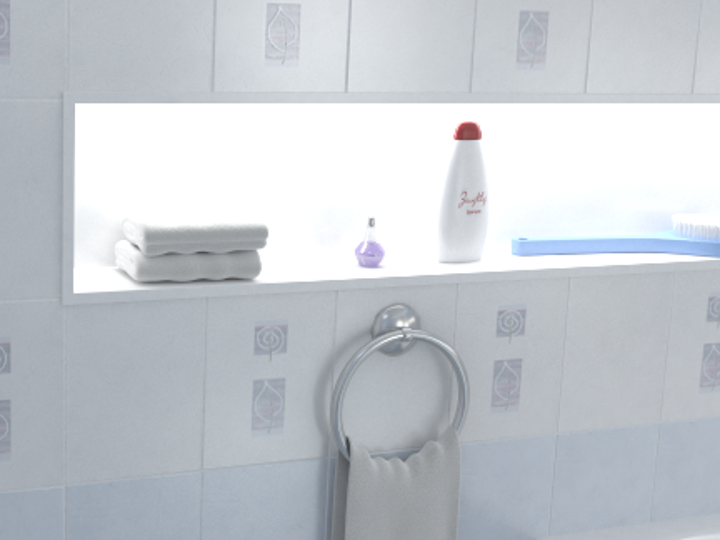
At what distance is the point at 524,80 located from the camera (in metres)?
2.78

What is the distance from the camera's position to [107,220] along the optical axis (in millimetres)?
2670

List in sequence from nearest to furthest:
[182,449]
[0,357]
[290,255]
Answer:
[0,357] < [182,449] < [290,255]

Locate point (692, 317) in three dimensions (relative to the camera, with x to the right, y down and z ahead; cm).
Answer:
(68, 10, 308)

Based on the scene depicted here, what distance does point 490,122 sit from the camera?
9.82 feet

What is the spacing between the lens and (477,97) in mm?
2739

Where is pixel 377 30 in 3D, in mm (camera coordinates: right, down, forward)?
(30, -422, 2626)

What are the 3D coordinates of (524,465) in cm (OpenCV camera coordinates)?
(33, 39, 296)

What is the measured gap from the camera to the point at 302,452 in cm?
273

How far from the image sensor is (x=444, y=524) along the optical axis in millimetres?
2823

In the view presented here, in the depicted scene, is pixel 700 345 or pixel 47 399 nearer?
pixel 47 399

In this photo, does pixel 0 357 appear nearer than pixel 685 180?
Yes

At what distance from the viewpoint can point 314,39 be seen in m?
2.57

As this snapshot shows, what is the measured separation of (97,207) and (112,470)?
0.48 m

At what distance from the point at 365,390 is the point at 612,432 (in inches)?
23.1

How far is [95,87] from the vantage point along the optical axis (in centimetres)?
242

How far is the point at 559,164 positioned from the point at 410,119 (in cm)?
37

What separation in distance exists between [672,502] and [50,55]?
163 centimetres

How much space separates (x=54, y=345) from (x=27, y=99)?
0.42 metres

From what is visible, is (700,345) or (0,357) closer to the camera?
(0,357)

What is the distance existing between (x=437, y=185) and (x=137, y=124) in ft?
2.11

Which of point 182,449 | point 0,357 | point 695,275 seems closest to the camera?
point 0,357

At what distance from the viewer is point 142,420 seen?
2.57m
